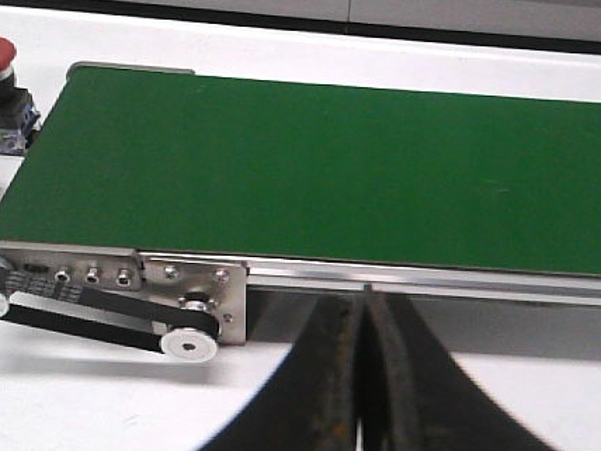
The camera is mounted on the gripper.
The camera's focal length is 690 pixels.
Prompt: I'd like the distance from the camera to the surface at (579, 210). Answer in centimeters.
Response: The surface at (579, 210) sits about 37.1 centimeters away.

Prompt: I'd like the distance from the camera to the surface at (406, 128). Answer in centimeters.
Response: The surface at (406, 128) sits about 41.7 centimeters away.

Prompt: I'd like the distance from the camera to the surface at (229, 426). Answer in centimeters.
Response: The surface at (229, 426) sits about 7.8 centimeters away.

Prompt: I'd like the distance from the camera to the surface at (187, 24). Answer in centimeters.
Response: The surface at (187, 24) sits about 61.8 centimeters away.

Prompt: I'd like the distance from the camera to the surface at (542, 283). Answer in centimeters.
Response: The surface at (542, 283) sits about 34.2 centimeters away.

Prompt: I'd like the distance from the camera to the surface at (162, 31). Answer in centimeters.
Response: The surface at (162, 31) sits about 60.8 centimeters away.

